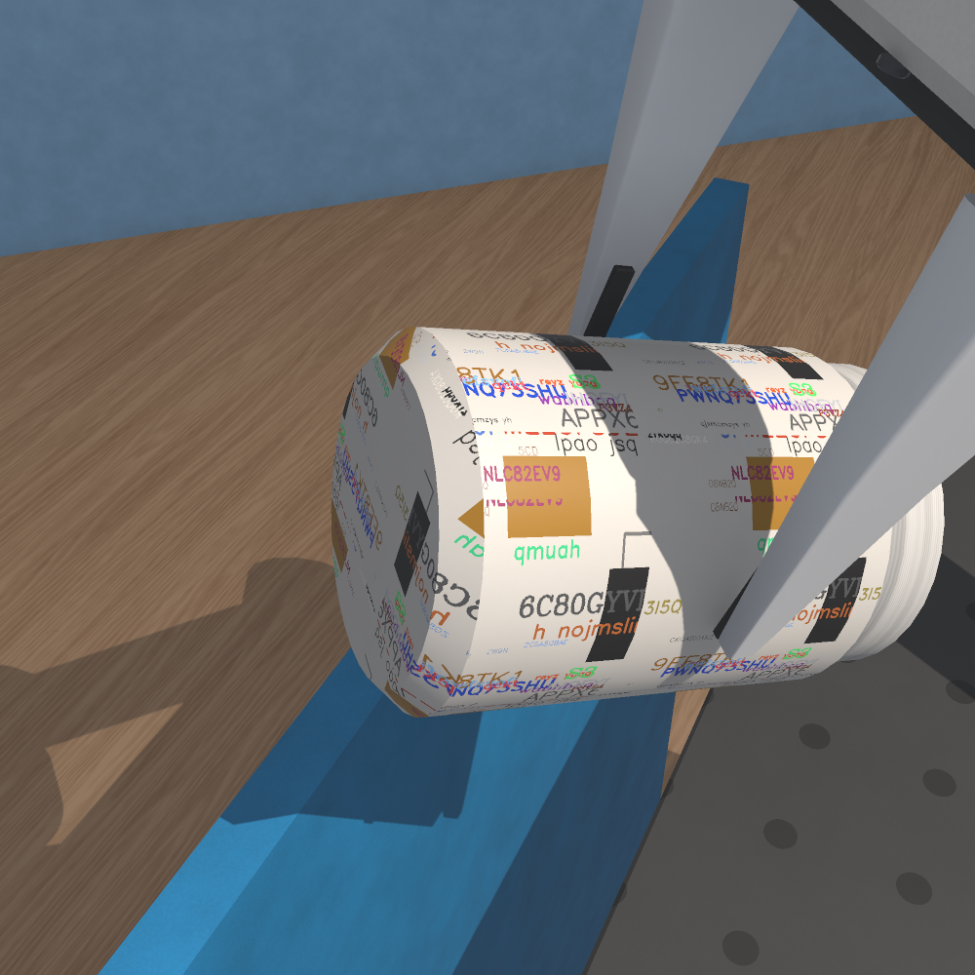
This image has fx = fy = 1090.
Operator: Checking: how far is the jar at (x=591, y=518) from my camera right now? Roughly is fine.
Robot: 0.2 m from the camera.
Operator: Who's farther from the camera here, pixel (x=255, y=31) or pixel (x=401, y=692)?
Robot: Pixel (x=255, y=31), I'd say.
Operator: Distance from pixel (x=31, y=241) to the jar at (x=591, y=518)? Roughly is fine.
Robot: Just about 2.5 m.
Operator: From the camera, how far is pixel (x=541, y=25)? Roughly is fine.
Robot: About 2.4 m.
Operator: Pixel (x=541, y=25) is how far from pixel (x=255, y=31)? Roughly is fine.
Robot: I'd say 0.6 m.
